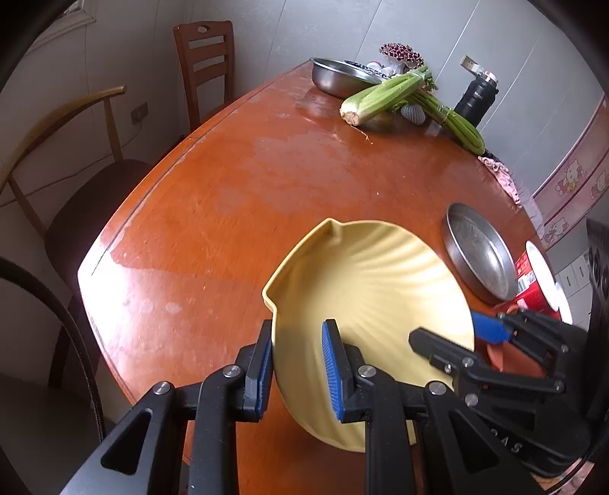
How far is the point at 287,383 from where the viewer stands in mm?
104

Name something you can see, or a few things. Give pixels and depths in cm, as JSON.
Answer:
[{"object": "brown table", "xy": [228, 190], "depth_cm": 18.1}, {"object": "yellow shell-shaped plate", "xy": [373, 289], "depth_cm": 15.6}]

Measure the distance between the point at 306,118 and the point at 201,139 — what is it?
158 mm

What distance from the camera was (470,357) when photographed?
0.095 meters

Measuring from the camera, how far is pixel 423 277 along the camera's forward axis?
15.9 cm

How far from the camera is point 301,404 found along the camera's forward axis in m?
0.102

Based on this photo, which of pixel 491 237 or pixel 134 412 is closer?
pixel 134 412

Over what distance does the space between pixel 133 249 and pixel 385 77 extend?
0.852 meters

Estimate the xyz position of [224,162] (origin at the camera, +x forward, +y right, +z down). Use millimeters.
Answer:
(198, -73, -98)

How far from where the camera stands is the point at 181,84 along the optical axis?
0.842 meters

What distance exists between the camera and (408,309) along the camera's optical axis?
0.154 metres

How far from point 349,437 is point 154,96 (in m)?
1.296

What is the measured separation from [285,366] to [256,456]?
0.057 metres

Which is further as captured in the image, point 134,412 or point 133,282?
point 133,282

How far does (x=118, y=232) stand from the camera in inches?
5.35

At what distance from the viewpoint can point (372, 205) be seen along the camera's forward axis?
0.710 ft

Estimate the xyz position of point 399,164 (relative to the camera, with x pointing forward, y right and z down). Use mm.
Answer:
(285, 136, -143)

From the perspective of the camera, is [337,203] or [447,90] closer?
[337,203]
